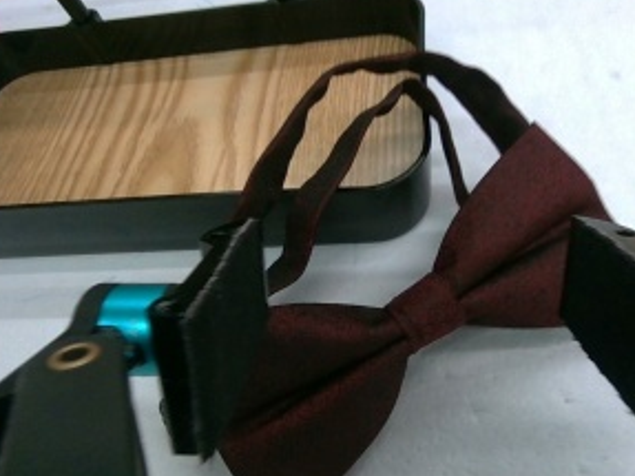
[request] If I'm looking through this camera, how far away is the spot at pixel (149, 238)? Report lengths in inches. A rough figure will do.
[reply] About 7 inches from the camera.
[request] Can you tell if the wooden floor located at (116, 136) is closer to the camera than the spot at pixel (344, 404)? (Y/N)
[reply] N
[request] Distance, the wooden floor located at (116, 136) to the spot at pixel (149, 238)? Report lengths in inches. A rough figure will do.
[reply] Roughly 2 inches in a straight line.
